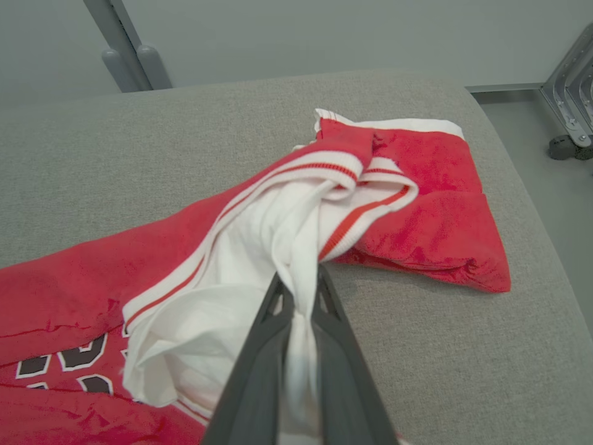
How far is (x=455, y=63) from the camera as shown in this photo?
70.2cm

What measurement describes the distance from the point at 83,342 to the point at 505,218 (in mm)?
340

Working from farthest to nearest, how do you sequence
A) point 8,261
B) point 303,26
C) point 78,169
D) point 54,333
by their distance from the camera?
point 303,26 → point 78,169 → point 8,261 → point 54,333

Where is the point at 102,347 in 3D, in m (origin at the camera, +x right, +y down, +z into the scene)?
(-0.129, 0.083, 0.200)

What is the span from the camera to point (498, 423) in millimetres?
200

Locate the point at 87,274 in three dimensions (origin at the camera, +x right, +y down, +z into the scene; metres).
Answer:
(-0.147, 0.037, 0.212)

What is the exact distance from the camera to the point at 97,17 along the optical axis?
53.9 cm

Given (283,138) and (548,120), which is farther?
(548,120)

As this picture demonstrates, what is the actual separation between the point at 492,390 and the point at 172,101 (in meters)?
0.399

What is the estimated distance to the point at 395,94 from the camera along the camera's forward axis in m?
0.343

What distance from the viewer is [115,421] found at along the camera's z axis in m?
0.178

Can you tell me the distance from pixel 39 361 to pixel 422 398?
25.9 centimetres

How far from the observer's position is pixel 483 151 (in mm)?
301

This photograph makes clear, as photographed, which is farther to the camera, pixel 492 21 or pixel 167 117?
pixel 492 21

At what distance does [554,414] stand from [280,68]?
702 millimetres

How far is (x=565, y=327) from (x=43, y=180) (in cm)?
46.8

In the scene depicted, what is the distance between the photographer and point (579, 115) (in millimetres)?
695

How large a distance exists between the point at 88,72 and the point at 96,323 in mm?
667

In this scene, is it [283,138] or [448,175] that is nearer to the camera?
[448,175]

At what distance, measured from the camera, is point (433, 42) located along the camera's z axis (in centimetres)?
65.1

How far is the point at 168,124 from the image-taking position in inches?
12.70

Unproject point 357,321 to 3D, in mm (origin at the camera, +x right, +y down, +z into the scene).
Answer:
(44, 73, 226)

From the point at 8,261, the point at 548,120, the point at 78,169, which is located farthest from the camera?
the point at 548,120
